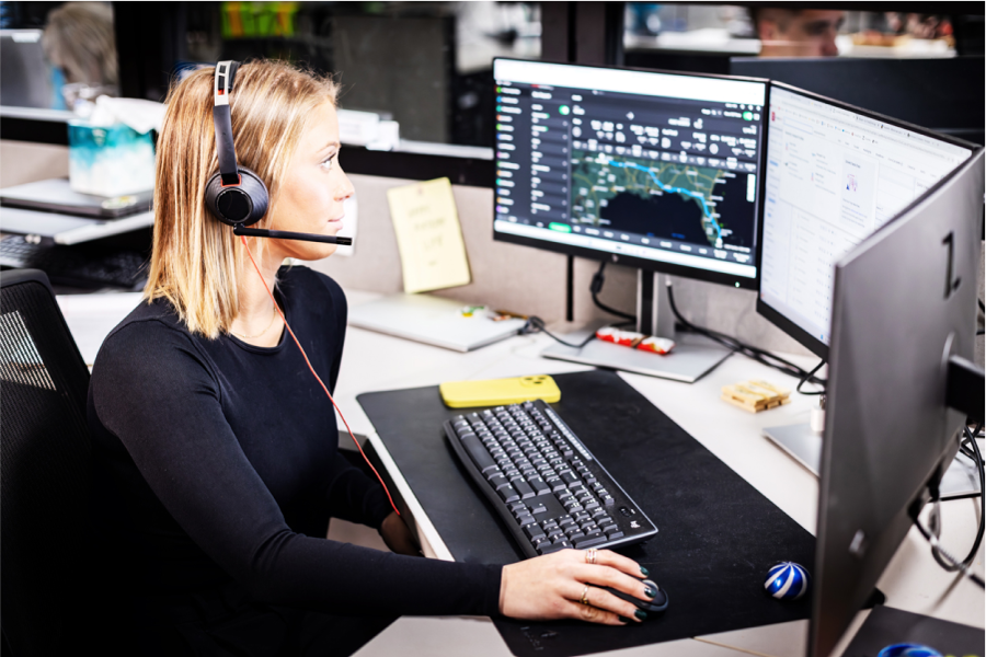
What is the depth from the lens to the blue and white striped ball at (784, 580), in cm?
83.0
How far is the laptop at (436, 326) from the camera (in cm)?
159.0
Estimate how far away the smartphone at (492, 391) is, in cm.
127.6
